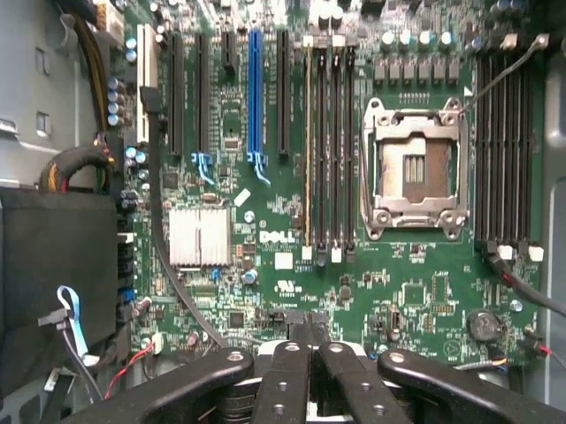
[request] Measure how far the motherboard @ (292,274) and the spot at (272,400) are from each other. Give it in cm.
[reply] 18.8 centimeters
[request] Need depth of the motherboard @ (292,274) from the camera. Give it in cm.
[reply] 26.6 centimeters
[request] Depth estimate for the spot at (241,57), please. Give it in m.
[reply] 0.265 meters
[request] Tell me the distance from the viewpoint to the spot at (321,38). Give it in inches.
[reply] 9.5 inches
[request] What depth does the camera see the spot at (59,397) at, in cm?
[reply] 22.0 centimeters
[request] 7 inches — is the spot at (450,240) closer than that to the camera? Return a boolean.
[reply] False
